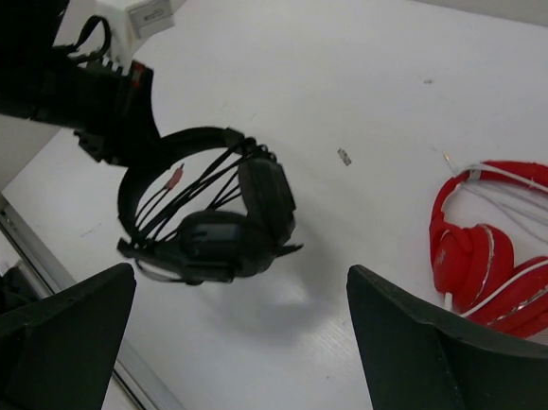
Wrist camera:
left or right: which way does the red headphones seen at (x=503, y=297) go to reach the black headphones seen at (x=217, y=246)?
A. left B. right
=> A
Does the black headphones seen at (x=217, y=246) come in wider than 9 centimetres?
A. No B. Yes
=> B
